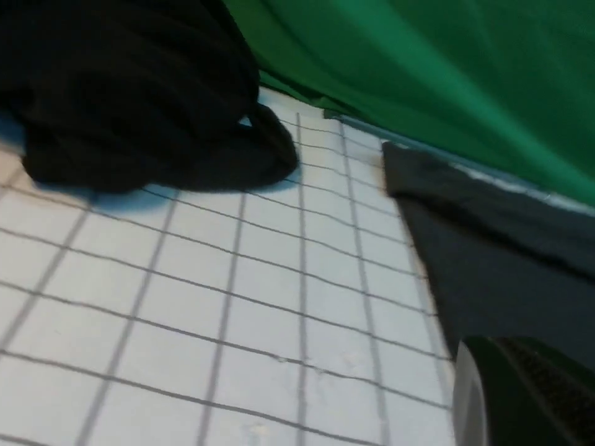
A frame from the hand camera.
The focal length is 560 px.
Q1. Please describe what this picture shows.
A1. The picture shows a white surface with a grid of dark lines, with crumpled black fabric at the upper left, a dark flat area at the right, and green material behind.

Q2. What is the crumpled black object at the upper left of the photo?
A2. It appears to be a piece of black fabric.

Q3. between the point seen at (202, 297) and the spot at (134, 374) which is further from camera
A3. point seen at (202, 297)

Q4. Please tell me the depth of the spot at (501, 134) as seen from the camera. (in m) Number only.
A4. 0.645

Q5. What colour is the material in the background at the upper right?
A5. It is green.

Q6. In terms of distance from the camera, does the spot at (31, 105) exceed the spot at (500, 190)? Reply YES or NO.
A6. NO

